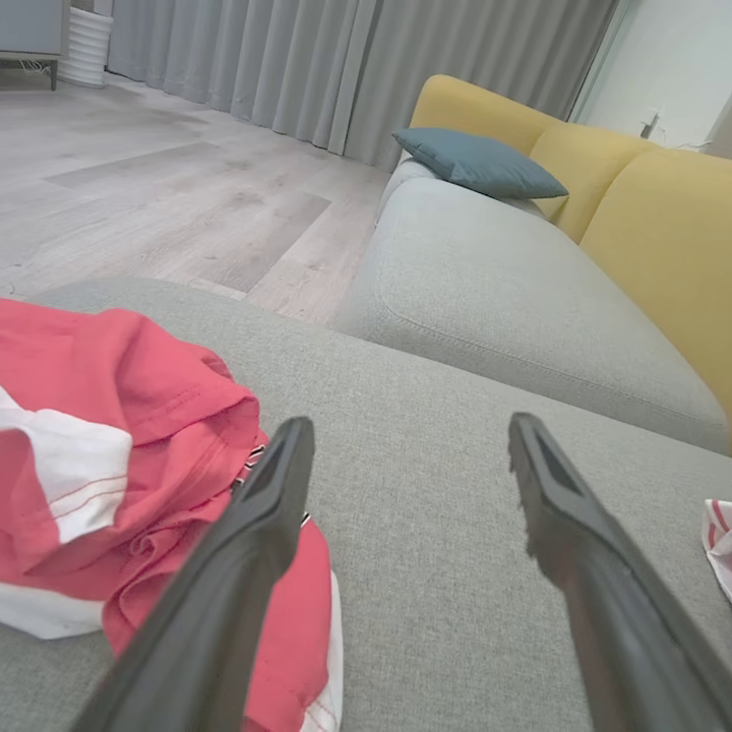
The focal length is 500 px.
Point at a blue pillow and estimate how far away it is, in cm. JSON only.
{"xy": [473, 161], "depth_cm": 157.4}
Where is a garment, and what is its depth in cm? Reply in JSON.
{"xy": [35, 438], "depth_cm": 16.0}
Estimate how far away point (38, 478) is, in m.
0.156
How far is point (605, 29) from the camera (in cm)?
305.2
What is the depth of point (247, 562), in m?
0.071
